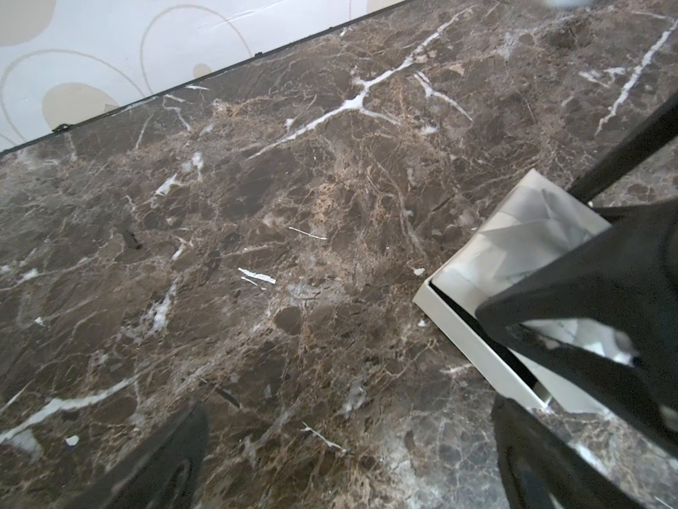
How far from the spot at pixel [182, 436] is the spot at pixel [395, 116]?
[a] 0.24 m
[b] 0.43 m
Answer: [a] 0.24 m
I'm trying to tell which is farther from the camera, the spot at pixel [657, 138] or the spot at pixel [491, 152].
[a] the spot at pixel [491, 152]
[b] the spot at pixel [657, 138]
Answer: [a] the spot at pixel [491, 152]
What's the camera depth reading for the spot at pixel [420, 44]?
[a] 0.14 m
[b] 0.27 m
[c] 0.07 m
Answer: [b] 0.27 m
